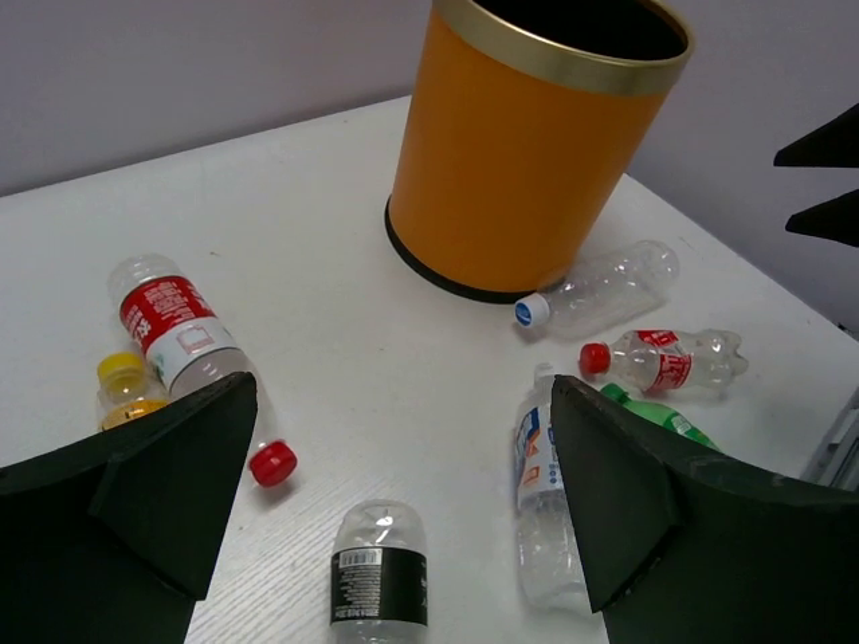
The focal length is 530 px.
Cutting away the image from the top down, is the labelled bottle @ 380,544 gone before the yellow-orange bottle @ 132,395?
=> No
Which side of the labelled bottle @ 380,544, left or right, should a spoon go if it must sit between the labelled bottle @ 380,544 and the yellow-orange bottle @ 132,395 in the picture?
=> Left
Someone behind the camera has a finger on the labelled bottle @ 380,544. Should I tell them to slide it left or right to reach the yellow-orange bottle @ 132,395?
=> Left
